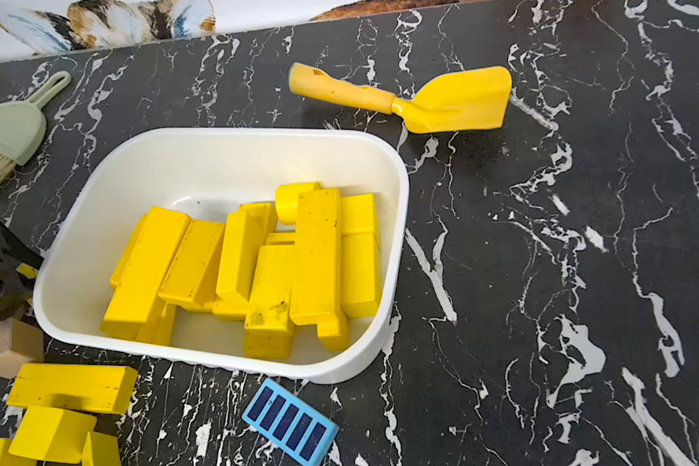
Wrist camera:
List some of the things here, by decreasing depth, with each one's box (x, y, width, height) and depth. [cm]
white plastic bin: [34, 128, 375, 256]; 34.6 cm
yellow toy shovel: [289, 63, 222, 71]; 34.3 cm
yellow block: [275, 182, 46, 43]; 31.6 cm
yellow block: [7, 364, 130, 50]; 29.0 cm
yellow block: [101, 207, 90, 133]; 28.0 cm
yellow block: [158, 221, 66, 91]; 28.0 cm
yellow block: [341, 234, 40, 84]; 27.9 cm
yellow block: [243, 245, 51, 114]; 27.2 cm
yellow block: [9, 406, 87, 58]; 26.6 cm

